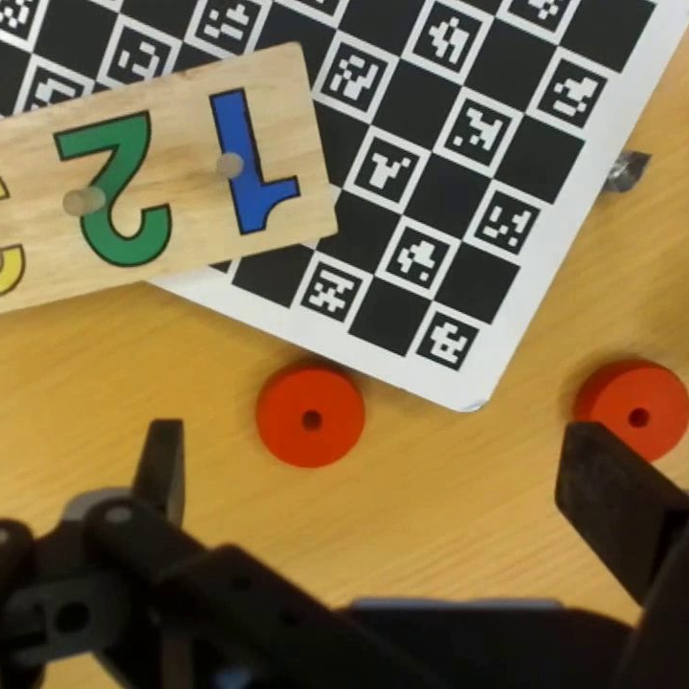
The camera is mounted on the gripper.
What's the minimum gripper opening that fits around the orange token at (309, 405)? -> About 0.037 metres across.
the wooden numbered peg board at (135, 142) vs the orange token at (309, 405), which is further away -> The farther one is the orange token.
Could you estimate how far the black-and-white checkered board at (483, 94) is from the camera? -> It's roughly 0.204 metres from the lens.
